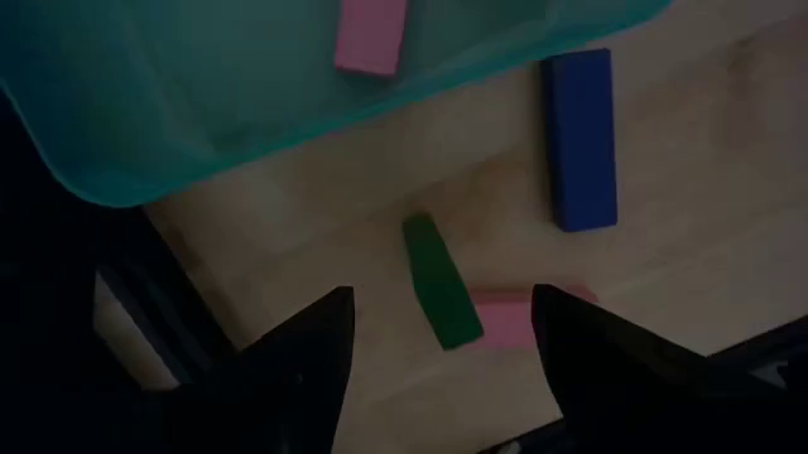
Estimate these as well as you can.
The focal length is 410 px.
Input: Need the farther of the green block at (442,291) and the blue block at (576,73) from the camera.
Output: the blue block
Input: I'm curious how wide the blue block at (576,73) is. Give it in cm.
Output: 2.7 centimeters
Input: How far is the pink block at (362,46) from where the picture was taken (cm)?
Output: 15.2 centimeters
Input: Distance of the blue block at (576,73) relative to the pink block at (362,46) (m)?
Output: 0.085 meters
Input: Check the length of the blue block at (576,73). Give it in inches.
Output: 2.9 inches
